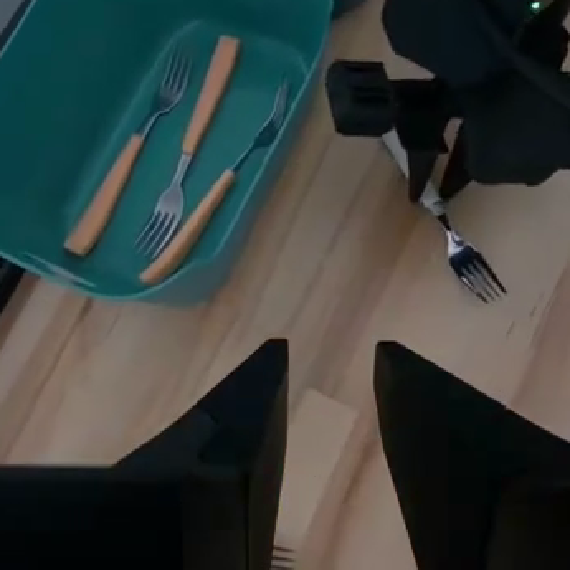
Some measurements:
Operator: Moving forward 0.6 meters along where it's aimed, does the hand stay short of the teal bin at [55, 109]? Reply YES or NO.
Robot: NO
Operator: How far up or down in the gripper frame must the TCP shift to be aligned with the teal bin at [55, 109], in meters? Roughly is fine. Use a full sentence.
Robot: In the gripper frame, the teal bin at [55, 109]'s up/down displacement from the approach line is 0.04 meters up.
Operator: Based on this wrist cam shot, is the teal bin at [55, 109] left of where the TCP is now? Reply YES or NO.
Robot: YES
